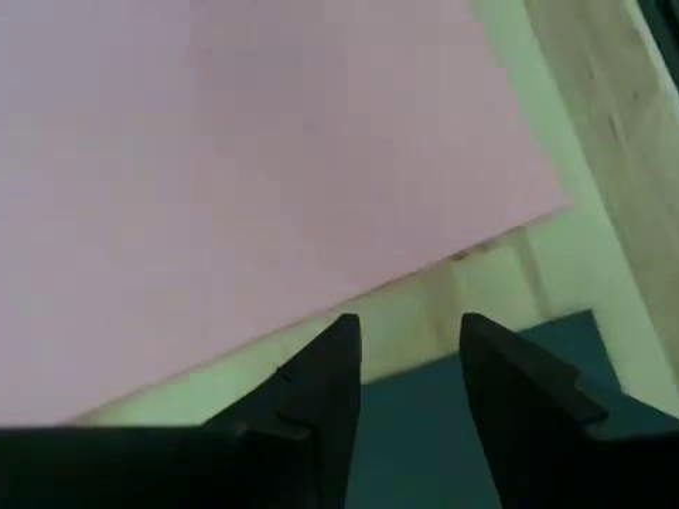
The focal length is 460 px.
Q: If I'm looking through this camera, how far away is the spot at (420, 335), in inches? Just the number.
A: 8
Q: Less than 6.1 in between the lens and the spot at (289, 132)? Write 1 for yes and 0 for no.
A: 0
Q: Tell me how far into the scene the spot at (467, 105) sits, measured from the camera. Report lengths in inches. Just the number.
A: 8
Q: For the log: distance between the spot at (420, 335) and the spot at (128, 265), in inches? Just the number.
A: 5
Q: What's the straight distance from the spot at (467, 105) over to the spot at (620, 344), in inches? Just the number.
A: 5
